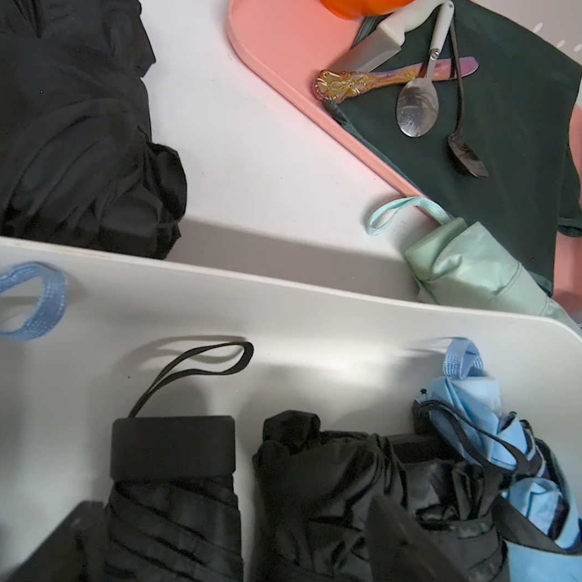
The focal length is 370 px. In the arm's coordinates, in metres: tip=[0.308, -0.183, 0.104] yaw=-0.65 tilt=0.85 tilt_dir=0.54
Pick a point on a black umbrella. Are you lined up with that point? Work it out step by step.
Black umbrella: pixel (173, 466)
Where the gripper would land if lowered straight down: (179, 482)
Error right in the picture ≈ -0.002 m
Error up in the picture ≈ 0.006 m
Picture right, in the arm's axes = (cos(yaw), sin(yaw)) = (cos(-0.65), sin(-0.65)) = (0.796, -0.605)
Picture up, in the arm's axes = (-sin(yaw), cos(yaw)) = (0.605, 0.796)
Move = error right × picture right + error up × picture up = -0.002 × (0.796, -0.605) + 0.006 × (0.605, 0.796) = (0.002, 0.006) m
New position = tip + move = (0.308, -0.183) + (0.002, 0.006) = (0.310, -0.177) m
Distance to move = √(0.002² + 0.006²) = 0.006 m
Lined up (within 0.02 m)? 0.006 < 0.02, so yes
